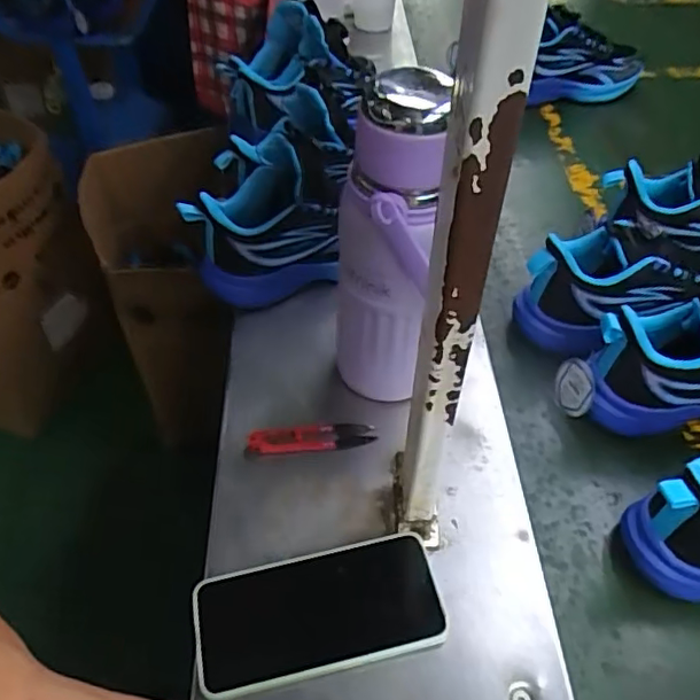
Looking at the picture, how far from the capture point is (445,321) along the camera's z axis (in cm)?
31.0

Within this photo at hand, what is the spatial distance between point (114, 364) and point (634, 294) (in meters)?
1.128

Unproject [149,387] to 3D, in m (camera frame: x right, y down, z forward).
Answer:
(-0.386, 0.072, 1.236)

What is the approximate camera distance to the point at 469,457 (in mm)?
512

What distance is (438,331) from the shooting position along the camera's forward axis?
0.316 metres

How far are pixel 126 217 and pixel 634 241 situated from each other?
1028 mm

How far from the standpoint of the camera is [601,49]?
92.3 centimetres

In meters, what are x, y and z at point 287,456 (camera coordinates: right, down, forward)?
(-0.050, 0.085, 0.516)

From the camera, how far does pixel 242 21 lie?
1.314 meters

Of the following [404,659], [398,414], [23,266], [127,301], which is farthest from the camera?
[23,266]

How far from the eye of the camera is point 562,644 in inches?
17.30

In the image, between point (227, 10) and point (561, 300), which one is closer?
point (561, 300)

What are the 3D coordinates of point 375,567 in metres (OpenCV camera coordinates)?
(0.018, 0.149, 0.440)

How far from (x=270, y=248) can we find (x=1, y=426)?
1.086 metres

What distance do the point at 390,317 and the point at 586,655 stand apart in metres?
0.269

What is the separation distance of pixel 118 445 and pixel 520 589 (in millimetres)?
1089

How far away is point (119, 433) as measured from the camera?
4.479 feet

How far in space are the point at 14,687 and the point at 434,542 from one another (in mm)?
290

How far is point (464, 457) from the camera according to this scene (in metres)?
0.509

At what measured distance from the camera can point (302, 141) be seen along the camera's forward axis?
0.571 m

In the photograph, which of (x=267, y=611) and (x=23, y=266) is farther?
(x=23, y=266)

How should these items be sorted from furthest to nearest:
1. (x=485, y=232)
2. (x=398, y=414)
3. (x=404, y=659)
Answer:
(x=398, y=414)
(x=404, y=659)
(x=485, y=232)
